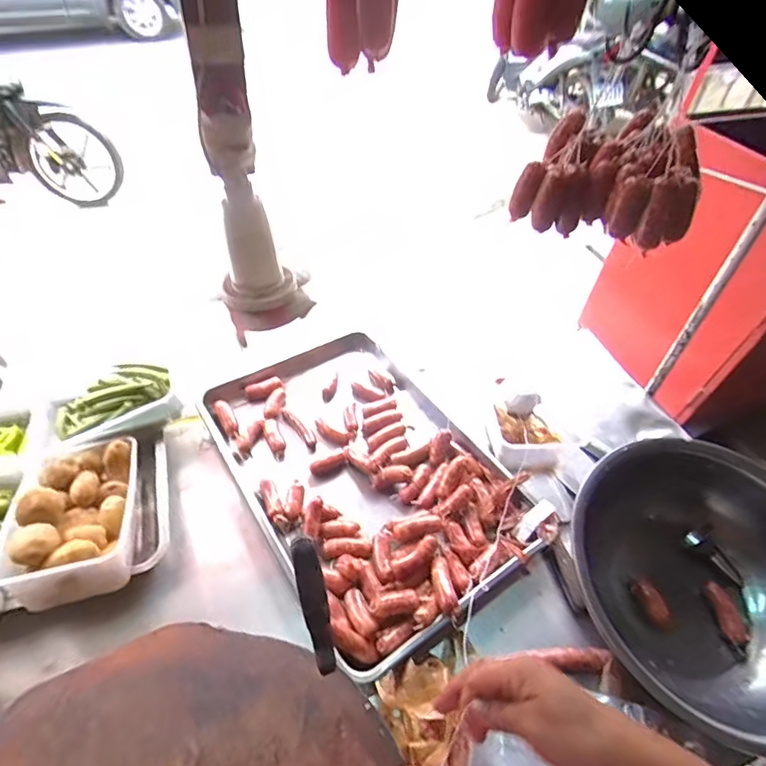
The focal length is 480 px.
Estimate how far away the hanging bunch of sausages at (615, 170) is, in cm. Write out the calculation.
Edges: (513, 190), (700, 189)
Real size ≈ 22.8 cm
Size in pixels = √((700 − 513)² + (190 − 189)²) = 187 px
Depth = focal length × real size ÷ size in pixels = 480 × 22.8 ÷ 187 = 58.5 cm
